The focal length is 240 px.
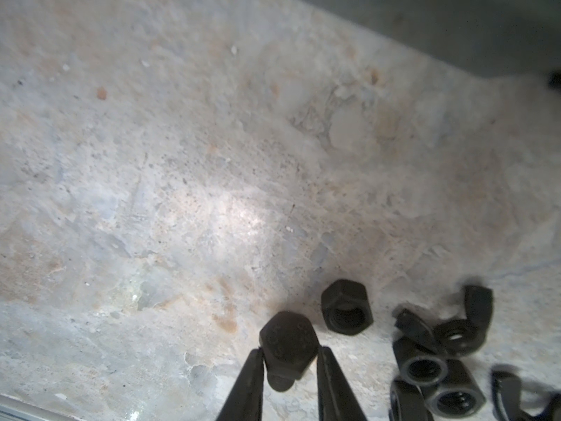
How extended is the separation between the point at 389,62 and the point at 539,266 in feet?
0.278

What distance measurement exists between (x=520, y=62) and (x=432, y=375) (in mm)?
104

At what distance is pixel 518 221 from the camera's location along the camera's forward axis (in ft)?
0.243

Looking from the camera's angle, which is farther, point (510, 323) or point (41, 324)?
point (41, 324)

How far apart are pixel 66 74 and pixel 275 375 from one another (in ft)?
0.401

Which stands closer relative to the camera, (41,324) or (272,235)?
(272,235)

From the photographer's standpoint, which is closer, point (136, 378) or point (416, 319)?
point (416, 319)

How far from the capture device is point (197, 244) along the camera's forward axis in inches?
3.97

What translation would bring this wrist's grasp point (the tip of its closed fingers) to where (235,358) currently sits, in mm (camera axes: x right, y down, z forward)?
(-29, 19, 31)

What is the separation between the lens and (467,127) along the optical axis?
0.067 m

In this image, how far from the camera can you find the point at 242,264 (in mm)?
100

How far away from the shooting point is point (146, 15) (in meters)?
0.074

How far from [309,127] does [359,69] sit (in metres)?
0.020

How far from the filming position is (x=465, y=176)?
72 mm

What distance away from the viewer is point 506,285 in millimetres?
82

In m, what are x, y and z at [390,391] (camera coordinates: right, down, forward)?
(0.054, 0.083, 0.109)

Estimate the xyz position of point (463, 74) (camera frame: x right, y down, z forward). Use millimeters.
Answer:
(50, -34, 63)

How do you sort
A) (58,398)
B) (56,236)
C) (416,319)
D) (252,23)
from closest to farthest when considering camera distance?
1. (252,23)
2. (416,319)
3. (56,236)
4. (58,398)

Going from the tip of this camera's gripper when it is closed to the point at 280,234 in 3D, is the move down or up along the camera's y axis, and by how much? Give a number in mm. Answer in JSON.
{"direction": "up", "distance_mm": 46}

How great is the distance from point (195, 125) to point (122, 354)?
13.5 cm

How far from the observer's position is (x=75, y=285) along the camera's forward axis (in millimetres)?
123

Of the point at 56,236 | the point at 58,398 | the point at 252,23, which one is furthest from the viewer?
the point at 58,398

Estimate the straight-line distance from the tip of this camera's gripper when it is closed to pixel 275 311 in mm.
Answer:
20

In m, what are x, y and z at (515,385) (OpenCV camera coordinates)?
(0.103, 0.071, 0.093)

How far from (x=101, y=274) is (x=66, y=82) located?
0.253ft

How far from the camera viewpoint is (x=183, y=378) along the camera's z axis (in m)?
0.138

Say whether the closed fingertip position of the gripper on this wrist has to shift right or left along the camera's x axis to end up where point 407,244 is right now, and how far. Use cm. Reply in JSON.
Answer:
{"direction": "right", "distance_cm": 4.1}
